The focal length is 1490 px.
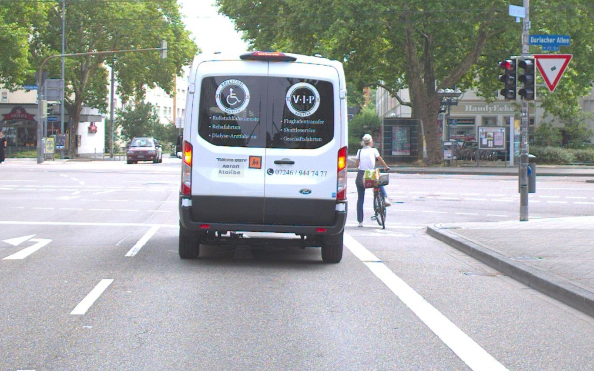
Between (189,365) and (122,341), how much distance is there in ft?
4.14

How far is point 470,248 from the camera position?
2135 cm

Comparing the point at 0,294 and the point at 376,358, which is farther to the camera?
the point at 0,294

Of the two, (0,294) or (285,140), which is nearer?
(0,294)

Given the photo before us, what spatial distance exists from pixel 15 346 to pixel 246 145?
23.1 feet

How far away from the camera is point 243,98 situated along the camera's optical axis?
57.3 ft

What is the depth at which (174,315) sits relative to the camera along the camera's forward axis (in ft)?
41.6

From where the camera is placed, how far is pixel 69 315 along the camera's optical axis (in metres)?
12.4

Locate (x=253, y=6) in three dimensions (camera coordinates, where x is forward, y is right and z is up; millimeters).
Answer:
(71946, -2083, 8578)

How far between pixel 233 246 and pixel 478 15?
2063 inches

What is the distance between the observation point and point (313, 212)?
685 inches

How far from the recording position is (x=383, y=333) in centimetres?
1177

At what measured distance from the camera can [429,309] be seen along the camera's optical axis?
1361 centimetres

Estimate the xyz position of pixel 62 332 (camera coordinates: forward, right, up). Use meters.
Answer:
(11.44, -1.79, -1.11)

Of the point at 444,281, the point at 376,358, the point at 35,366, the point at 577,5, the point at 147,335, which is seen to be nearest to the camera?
the point at 35,366

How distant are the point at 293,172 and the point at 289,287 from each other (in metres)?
2.40

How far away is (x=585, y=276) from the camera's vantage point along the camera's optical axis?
15.8m

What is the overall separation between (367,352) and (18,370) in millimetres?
2613

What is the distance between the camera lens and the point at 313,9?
70.2 metres

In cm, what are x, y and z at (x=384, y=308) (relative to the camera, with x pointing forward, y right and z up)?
(1383, 81, -113)

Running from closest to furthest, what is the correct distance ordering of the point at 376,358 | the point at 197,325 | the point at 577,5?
the point at 376,358 < the point at 197,325 < the point at 577,5

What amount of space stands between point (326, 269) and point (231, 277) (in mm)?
1776
